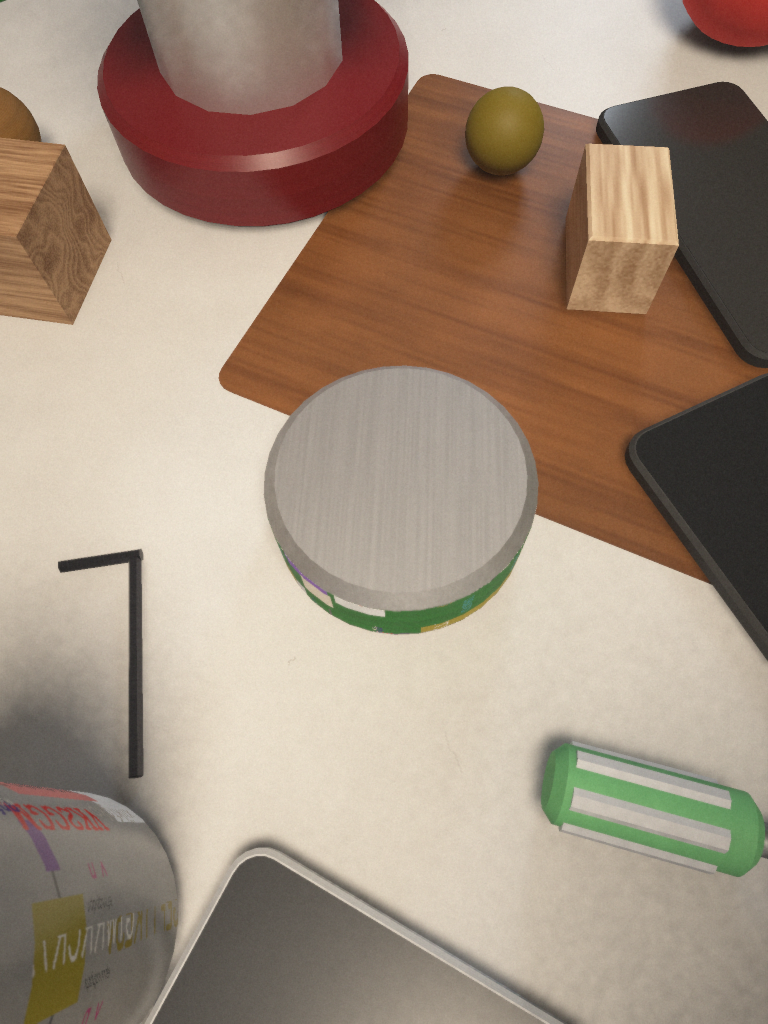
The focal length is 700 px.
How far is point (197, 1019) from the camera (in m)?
0.178
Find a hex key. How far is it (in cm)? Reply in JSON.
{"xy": [133, 644], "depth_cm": 22.4}
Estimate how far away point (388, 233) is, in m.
0.301
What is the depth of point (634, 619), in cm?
22.8
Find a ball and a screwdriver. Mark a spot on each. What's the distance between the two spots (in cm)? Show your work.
Ball: pixel (504, 130), depth ≈ 28.6 cm
Screwdriver: pixel (653, 810), depth ≈ 18.3 cm
Offset across the image ≈ 23.6 cm
Depth offset = 28.6 - 18.3 = 10.3 cm
Total distance = sqrt(offset across the image^2 + depth offset^2) = sqrt(23.6^2 + 10.3^2) = 25.7 cm
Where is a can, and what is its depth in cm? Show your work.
Position in the image: (401, 498)
Edges: (273, 444), (520, 550)
Span in the image = sqrt((520 - 273)^2 + (550 - 444)^2) = 269 px
Actual span ≈ 8.3 cm
Depth = focal length * actual span / span in the image = 700 * 8.3 / 269 = 21.6 cm
